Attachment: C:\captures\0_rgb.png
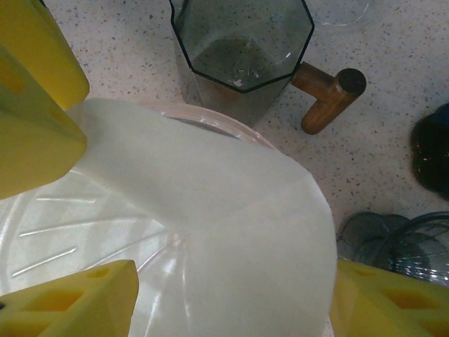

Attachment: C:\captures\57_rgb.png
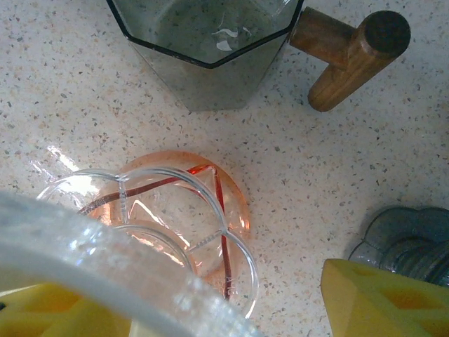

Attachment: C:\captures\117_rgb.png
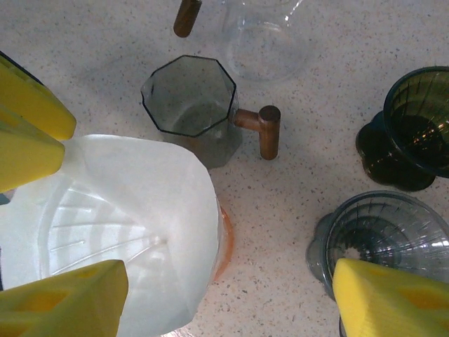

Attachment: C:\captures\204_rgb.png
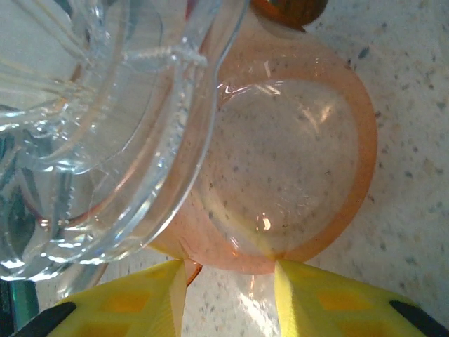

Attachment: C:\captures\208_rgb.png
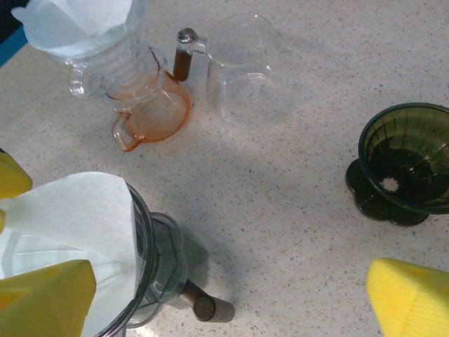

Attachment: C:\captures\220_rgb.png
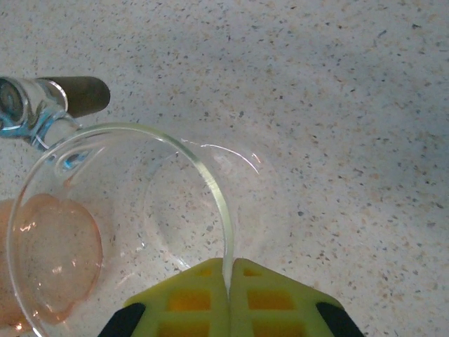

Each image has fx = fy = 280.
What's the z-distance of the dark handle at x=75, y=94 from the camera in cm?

13.7 centimetres

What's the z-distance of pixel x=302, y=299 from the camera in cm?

6.4 centimetres

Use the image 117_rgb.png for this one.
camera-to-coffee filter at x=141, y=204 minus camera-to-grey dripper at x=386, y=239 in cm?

-9.7 centimetres

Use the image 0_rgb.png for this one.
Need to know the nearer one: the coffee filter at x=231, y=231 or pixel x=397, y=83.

The coffee filter at x=231, y=231

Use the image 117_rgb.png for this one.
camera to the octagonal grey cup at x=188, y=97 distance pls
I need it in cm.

32.7 centimetres

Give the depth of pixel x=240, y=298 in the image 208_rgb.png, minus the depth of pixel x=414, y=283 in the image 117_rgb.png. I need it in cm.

22.3 centimetres

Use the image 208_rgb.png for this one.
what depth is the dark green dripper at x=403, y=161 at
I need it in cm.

29.1 centimetres

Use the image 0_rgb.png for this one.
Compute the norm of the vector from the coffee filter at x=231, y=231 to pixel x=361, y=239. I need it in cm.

20.9 centimetres

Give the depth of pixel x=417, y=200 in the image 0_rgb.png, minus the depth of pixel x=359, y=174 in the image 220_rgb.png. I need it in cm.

9.0 centimetres

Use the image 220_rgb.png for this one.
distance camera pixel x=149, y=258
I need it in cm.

20.6 centimetres

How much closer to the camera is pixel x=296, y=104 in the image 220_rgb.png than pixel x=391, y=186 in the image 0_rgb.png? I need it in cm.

7.3 centimetres

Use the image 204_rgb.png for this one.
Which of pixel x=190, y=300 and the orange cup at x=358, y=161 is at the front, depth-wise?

The orange cup at x=358, y=161

